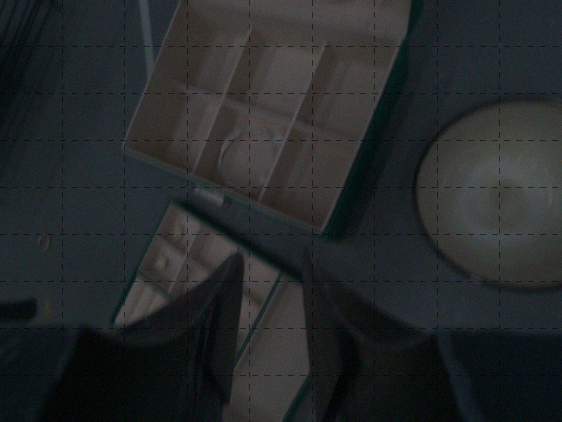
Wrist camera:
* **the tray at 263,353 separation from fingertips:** 215 mm.
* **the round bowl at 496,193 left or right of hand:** Right.
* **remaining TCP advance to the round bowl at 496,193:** 108 mm.
